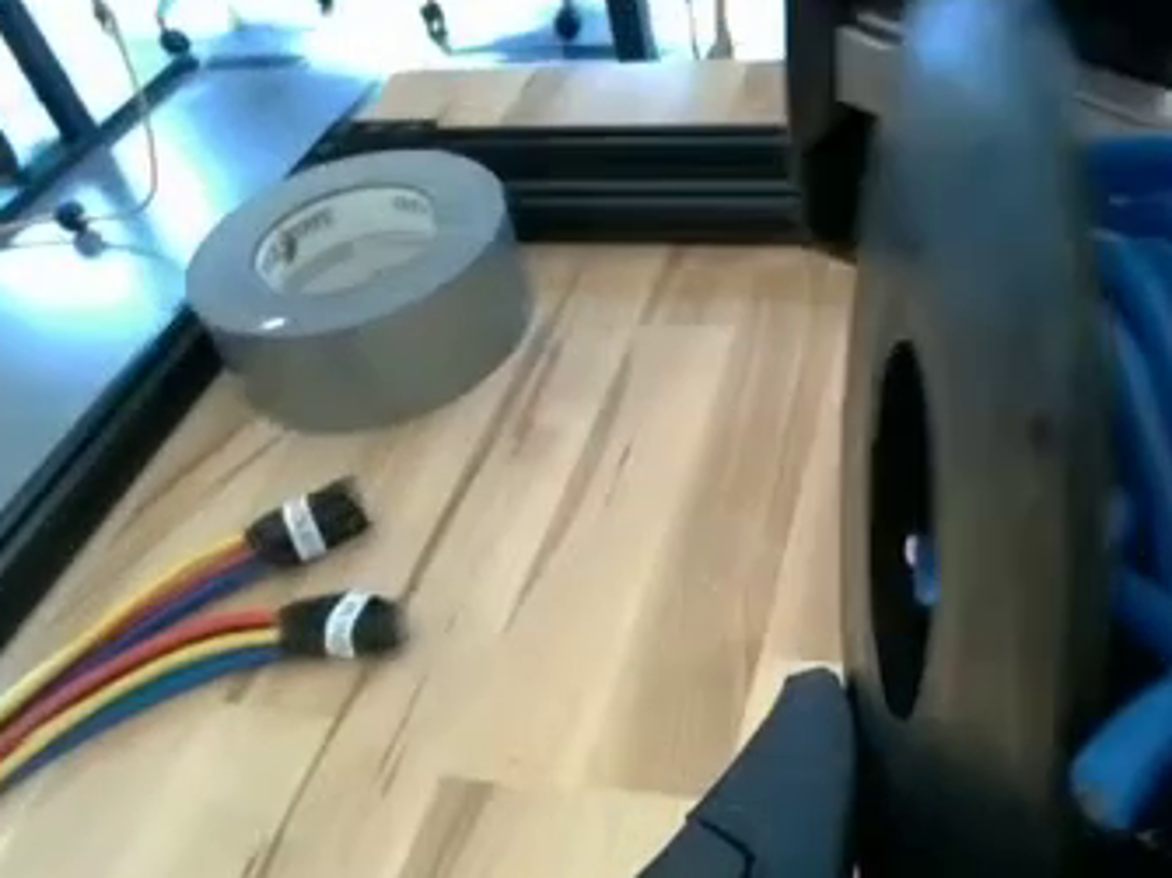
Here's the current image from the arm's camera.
Input: If I crop a thin strip at a time from the right side, which of the black round plastic spool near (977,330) or the tape roll stays in the picture longer?
Options: the tape roll | the black round plastic spool
Output: the tape roll
Input: With a horizontal ruler's zero at the left edge of the photo, which has the smaller reading, the black round plastic spool or the tape roll?
Options: the tape roll | the black round plastic spool
Output: the tape roll
